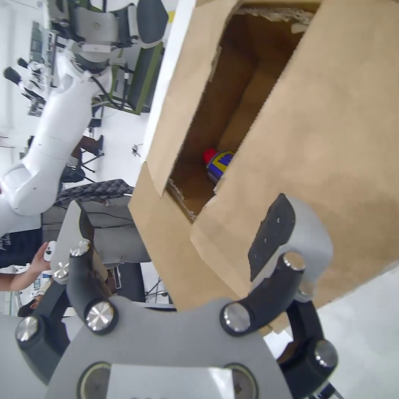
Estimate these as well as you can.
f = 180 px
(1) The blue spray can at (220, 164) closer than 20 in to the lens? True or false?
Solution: true
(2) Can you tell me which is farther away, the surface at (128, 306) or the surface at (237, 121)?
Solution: the surface at (237, 121)
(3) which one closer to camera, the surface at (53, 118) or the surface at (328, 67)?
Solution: the surface at (328, 67)
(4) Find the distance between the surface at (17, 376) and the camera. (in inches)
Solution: 9.0 in
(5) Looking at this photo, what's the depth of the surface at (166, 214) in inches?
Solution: 11.2 in
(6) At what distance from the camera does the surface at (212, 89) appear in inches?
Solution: 11.9 in
